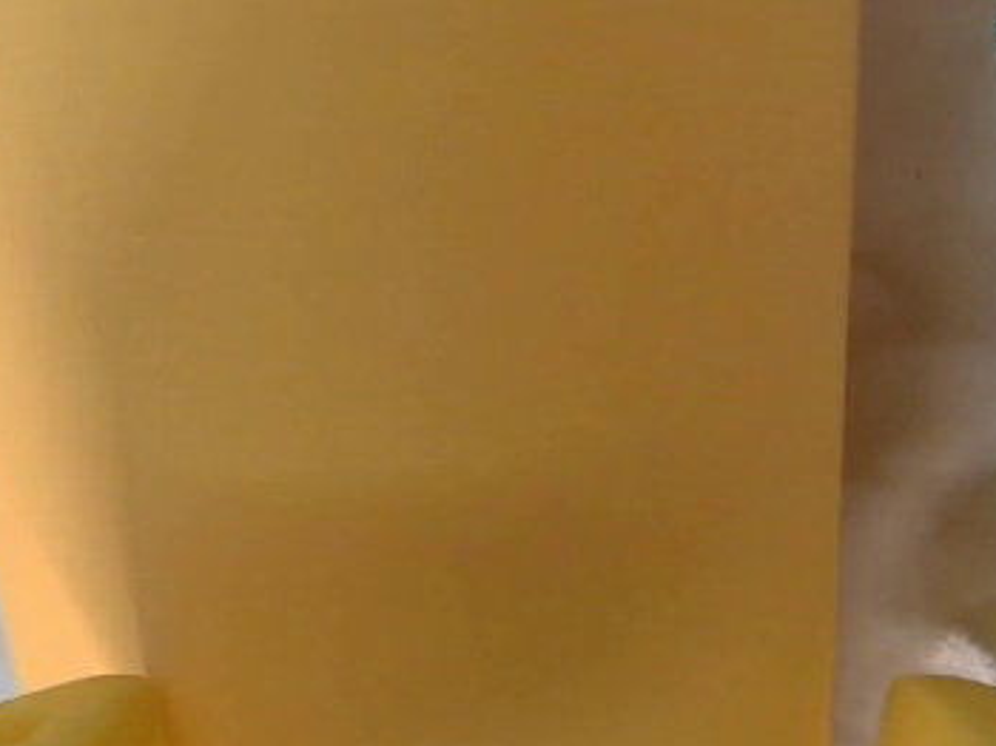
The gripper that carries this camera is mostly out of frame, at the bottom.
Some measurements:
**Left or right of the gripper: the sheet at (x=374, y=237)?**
Left

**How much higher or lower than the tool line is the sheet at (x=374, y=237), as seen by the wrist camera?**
Up 4.2 cm

